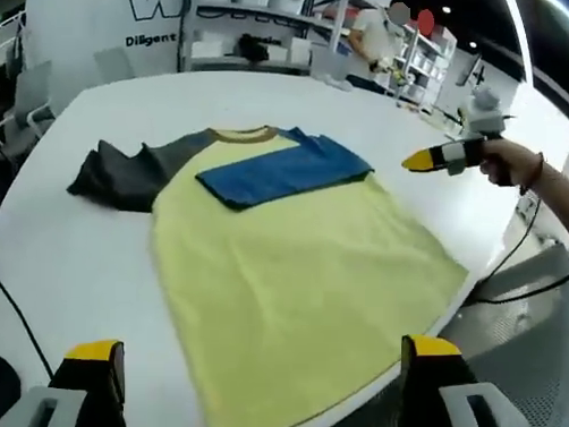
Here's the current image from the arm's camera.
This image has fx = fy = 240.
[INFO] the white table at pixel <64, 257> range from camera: 16.8 cm
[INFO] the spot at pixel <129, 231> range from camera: 21.6 cm
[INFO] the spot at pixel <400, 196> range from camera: 39.0 cm
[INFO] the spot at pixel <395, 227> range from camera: 31.9 cm
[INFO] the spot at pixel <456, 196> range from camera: 48.2 cm
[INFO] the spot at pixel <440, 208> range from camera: 40.4 cm
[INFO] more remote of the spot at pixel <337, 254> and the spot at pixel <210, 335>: The spot at pixel <337, 254>
